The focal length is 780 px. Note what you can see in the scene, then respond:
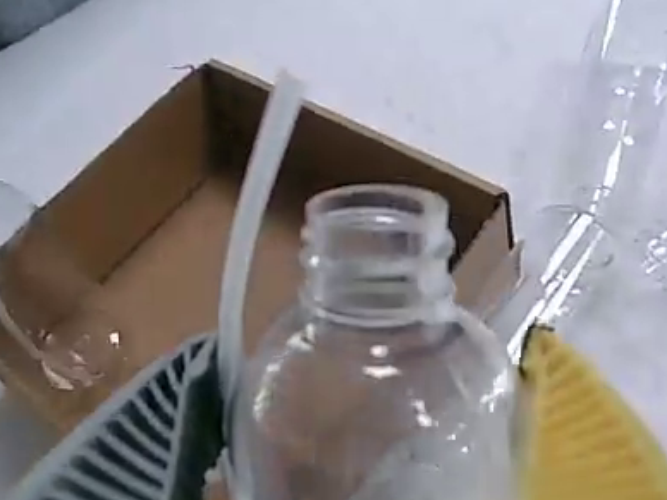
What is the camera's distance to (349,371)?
104 millimetres

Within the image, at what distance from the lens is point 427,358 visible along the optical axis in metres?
0.106

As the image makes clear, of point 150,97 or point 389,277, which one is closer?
point 389,277

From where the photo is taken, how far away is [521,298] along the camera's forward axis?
28.6cm

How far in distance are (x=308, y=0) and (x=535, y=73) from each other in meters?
0.119

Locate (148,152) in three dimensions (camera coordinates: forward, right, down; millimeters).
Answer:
(312, -75, -40)

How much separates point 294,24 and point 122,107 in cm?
9.2

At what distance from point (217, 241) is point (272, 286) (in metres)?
0.032

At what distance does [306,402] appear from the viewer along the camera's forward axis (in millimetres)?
104

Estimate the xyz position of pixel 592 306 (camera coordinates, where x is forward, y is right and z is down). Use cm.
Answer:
(28.0, 9.1, 2.0)

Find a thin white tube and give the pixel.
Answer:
(255,210)

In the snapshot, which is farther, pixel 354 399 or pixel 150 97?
pixel 150 97

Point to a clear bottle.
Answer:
(377, 392)

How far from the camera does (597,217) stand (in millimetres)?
298

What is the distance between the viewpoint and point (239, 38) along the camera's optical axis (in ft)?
1.234

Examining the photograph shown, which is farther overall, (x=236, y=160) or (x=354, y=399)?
(x=236, y=160)

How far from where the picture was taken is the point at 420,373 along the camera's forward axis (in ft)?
0.342

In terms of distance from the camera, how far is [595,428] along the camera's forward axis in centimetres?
9.5

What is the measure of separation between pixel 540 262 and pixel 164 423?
8.46 inches
